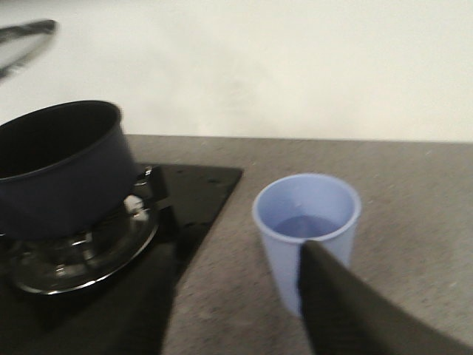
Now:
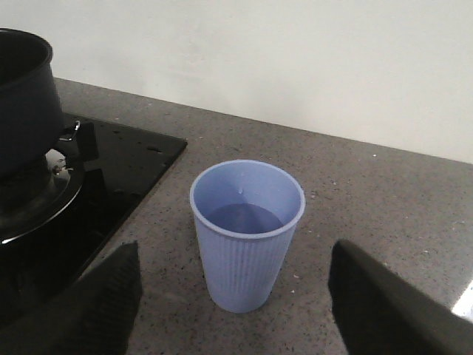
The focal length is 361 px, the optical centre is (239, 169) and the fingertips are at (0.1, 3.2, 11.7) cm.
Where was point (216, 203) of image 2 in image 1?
[278, 218]
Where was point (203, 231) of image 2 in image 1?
[270, 243]
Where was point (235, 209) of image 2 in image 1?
[296, 221]
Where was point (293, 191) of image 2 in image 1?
[346, 195]
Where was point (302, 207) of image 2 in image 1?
[357, 209]
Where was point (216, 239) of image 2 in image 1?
[283, 249]
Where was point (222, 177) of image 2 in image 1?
[280, 193]
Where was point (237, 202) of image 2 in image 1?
[297, 214]
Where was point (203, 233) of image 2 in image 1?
[270, 245]
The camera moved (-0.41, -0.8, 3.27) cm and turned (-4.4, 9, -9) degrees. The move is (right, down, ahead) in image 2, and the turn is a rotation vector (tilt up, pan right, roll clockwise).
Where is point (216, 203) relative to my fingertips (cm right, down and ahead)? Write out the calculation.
Same point in image 1: (278, 218)
Lens distortion: small
With the camera's turn undone = (278, 218) rotated by (4.4, -9, 9) degrees = (215, 191)
Disparity in y = 191 - 203 = -12 px
Pixels from centre = 191 - 169 = 22 px
Depth = (focal length * move down - pixels from centre * move ahead) / disparity = (361 * (-0.8) - 22 * 3.27) / (-12) = (-288.8 - 71.94) / (-12) = -360.74 / (-12) = 30.1 cm
Right of the camera = (x - centre x) * depth / focal length = (216 - 239) * 30.1 / 361 = -1.9 cm
Down from the camera = (y - centre y) * depth / focal length = (203 - 169) * 30.1 / 361 = 2.8 cm
From the fingertips = (right, down, depth) - fingertips = (-1.9, 2.8, 30.1) - (0.1, 3.2, 11.7) = (-2.0, -0.4, 18.4) cm
Would closing now pinch that exact spot? no
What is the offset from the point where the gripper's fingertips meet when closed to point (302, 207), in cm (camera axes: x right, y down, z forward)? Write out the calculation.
Same point in image 1: (357, 209)
Lens distortion: small
With the camera's turn undone = (357, 209) rotated by (4.4, -9, 9) degrees = (291, 193)
Disparity in y = 193 - 207 = -14 px
Pixels from centre = 193 - 169 = 24 px
Depth = (focal length * move down - pixels from centre * move ahead) / disparity = (361 * (-0.8) - 24 * 3.27) / (-14) = (-288.8 - 78.48) / (-14) = -367.28 / (-14) = 26.2 cm
Right of the camera = (x - centre x) * depth / focal length = (302 - 239) * 26.2 / 361 = 4.6 cm
Down from the camera = (y - centre y) * depth / focal length = (207 - 169) * 26.2 / 361 = 2.8 cm
From the fingertips = (right, down, depth) - fingertips = (4.6, 2.8, 26.2) - (0.1, 3.2, 11.7) = (4.5, -0.4, 14.5) cm
Would closing now pinch that exact spot? no
